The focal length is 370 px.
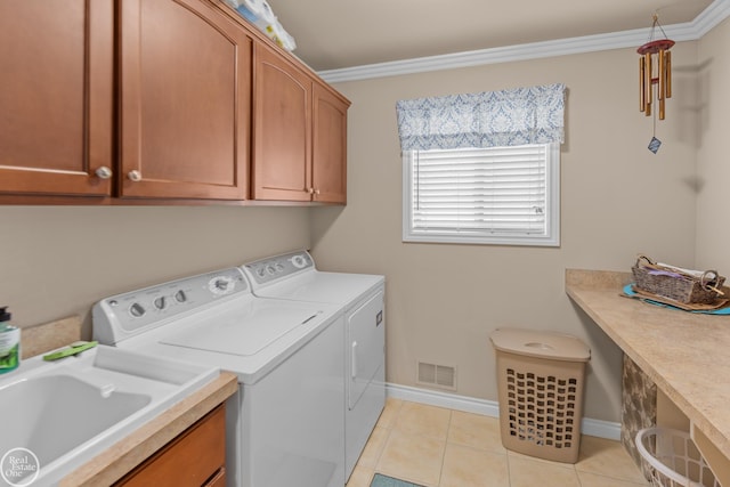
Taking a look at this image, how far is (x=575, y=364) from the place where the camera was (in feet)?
6.43

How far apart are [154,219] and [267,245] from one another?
855 mm

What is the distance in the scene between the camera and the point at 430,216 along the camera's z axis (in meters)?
2.57

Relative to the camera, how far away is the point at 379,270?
2.68 m

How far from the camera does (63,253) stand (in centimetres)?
124

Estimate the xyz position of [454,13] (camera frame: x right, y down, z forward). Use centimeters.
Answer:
(47, -120, 192)

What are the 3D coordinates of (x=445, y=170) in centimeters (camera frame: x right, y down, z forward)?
(55, -50, 252)

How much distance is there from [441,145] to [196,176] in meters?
1.64

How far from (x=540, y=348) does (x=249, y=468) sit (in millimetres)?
1669

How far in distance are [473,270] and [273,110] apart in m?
1.60

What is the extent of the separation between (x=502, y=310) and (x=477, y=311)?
0.52 ft

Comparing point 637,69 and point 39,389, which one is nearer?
point 39,389

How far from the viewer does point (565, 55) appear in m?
2.22

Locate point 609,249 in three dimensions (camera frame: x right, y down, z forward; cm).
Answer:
(147, 3, 221)

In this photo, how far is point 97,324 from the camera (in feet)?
4.23

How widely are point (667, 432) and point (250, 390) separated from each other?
1.85 m

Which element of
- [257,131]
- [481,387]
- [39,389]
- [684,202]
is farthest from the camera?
[481,387]

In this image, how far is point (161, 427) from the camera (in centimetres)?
83

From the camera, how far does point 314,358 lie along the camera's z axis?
4.77ft

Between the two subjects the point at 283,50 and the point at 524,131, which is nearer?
the point at 283,50

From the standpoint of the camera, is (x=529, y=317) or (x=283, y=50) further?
(x=529, y=317)

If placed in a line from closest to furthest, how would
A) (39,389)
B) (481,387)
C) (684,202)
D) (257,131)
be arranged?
(39,389) → (257,131) → (684,202) → (481,387)

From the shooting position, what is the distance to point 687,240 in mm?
2088
